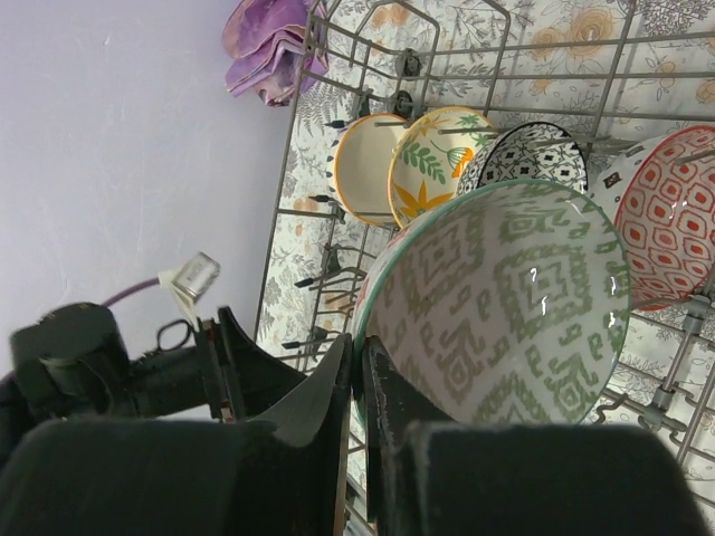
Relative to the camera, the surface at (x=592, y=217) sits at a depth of 16.8 cm.
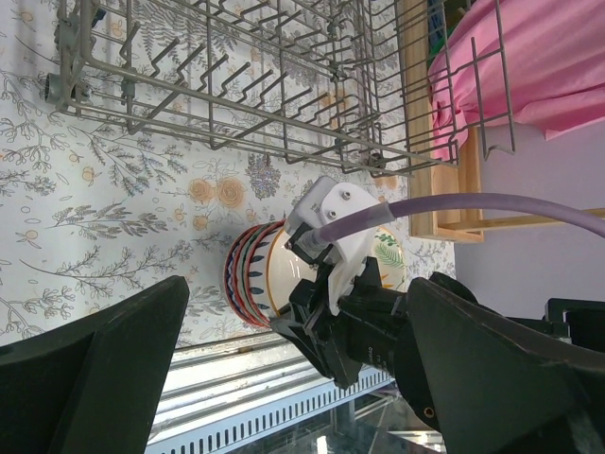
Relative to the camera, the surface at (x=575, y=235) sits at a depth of 76.3 cm.
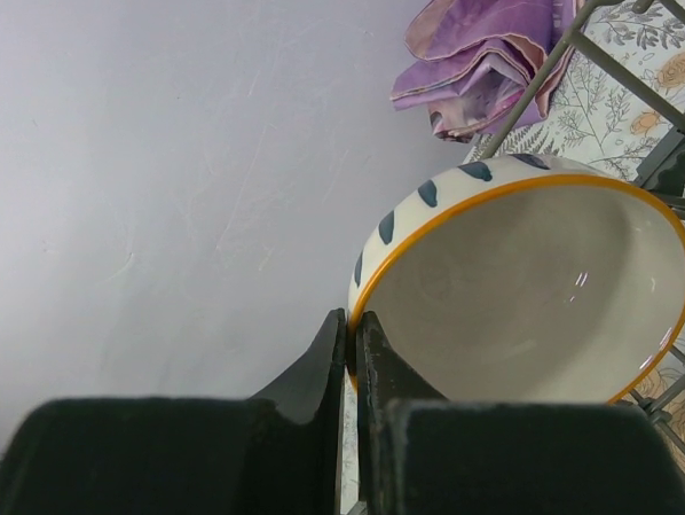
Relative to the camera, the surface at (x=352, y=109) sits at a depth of 53.5 cm.
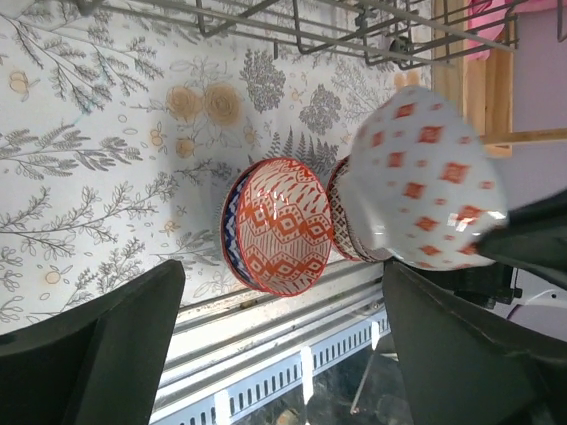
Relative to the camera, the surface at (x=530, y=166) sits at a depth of 77.3 cm.
